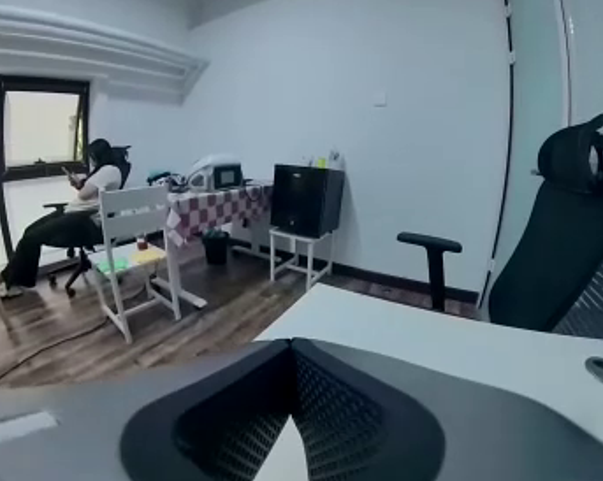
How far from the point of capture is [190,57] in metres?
2.216

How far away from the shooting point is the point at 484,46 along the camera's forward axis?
1306mm

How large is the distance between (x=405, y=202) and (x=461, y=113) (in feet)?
2.501

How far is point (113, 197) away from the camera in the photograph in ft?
3.551

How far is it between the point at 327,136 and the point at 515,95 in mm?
1400

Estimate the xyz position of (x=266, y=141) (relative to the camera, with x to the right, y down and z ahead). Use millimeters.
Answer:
(-329, -925, 2336)

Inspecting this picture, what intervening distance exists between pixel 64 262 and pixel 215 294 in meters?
1.395

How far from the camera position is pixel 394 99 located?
1722mm

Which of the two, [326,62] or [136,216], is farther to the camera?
[326,62]

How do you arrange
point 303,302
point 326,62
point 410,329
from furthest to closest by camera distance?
point 326,62, point 303,302, point 410,329

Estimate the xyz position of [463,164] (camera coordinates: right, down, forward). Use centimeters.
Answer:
(113.3, -51.0, 162.8)

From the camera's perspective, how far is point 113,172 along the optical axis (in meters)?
1.757

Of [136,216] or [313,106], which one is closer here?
[136,216]

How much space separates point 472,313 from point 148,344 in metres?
2.148

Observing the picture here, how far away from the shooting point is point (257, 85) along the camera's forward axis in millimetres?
2219

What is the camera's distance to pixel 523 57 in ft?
3.352

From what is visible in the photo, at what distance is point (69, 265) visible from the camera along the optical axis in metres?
1.823

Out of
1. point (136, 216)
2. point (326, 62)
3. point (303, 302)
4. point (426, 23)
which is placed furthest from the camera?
point (326, 62)

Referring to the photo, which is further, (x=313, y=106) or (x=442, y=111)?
(x=313, y=106)

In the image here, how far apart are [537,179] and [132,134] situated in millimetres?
3374

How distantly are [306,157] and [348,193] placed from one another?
478 millimetres

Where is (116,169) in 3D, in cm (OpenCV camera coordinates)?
(-147.5, -53.8, 179.4)

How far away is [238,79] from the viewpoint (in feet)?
7.553
